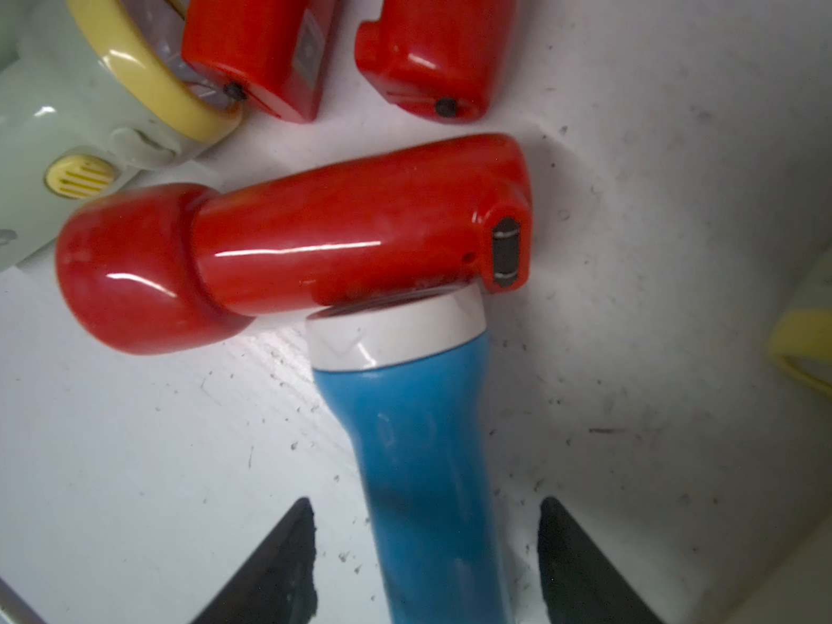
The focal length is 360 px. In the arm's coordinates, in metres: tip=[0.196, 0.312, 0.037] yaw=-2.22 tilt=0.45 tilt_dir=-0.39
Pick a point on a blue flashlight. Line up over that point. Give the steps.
Blue flashlight: pixel (416, 466)
Going straight down, the gripper lands at: (429, 516)
Gap right in the image ≈ -0.001 m
Gap up in the image ≈ 0.017 m
Image right, in the arm's axes = (cos(yaw), sin(yaw)) = (cos(-2.22), sin(-2.22)) = (-0.605, -0.797)
Image up, in the arm's axes = (-sin(yaw), cos(yaw)) = (0.797, -0.605)
Move = gap right × image right + gap up × image up = -0.001 × (-0.605, -0.797) + 0.017 × (0.797, -0.605) = (0.014, -0.009) m
Goal = tip + move = (0.196, 0.312) + (0.014, -0.009) = (0.210, 0.303) m
Distance to move = √(0.014² + (-0.009)²) = 0.017 m
Lined up before moving (within 0.02 m)? 0.017 < 0.02, so yes
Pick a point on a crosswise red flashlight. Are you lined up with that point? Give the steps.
Crosswise red flashlight: pixel (305, 241)
Going straight down, the gripper lands at: (429, 516)
Gap right in the image ≈ -0.030 m
Gap up in the image ≈ 0.068 m
Image right, in the arm's axes = (cos(yaw), sin(yaw)) = (cos(-2.22), sin(-2.22)) = (-0.605, -0.797)
Image up, in the arm's axes = (-sin(yaw), cos(yaw)) = (0.797, -0.605)
Move = gap right × image right + gap up × image up = -0.030 × (-0.605, -0.797) + 0.068 × (0.797, -0.605) = (0.072, -0.017) m
Goal = tip + move = (0.196, 0.312) + (0.072, -0.017) = (0.268, 0.295) m
Distance to move = √(0.072² + (-0.017)²) = 0.074 m
Lined up (within 0.02 m)? 0.074 ≥ 0.02, so no
